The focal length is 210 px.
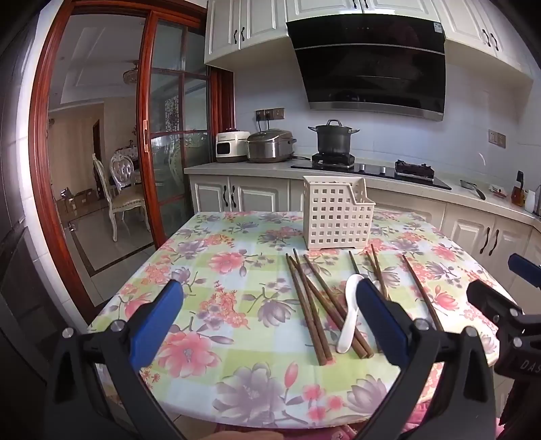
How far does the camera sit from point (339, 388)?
162 millimetres

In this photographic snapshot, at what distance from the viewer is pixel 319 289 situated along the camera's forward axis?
0.325 m

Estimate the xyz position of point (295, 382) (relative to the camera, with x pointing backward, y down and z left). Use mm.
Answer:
(-177, 173, -28)

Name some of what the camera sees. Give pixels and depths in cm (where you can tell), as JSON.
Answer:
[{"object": "glass sliding door", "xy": [175, 135]}, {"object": "chopsticks", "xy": [311, 304], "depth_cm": 28.9}, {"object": "holder", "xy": [334, 216], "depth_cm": 41.1}]

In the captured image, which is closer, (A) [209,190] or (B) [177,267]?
(B) [177,267]

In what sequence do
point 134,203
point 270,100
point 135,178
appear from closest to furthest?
point 270,100, point 134,203, point 135,178

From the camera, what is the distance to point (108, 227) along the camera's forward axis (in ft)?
8.299

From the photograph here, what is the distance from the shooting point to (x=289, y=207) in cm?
104.5

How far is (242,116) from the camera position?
1.634 metres

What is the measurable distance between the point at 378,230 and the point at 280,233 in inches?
11.01

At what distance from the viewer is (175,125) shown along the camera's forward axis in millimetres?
1340

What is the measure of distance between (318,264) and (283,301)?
0.122 metres

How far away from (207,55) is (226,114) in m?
0.590

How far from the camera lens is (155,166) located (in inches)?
50.65

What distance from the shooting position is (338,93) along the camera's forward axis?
3.523ft

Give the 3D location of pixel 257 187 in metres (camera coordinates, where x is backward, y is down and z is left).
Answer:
(-1.101, -0.190, 0.063)

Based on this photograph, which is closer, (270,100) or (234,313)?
(234,313)

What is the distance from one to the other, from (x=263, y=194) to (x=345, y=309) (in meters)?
0.878
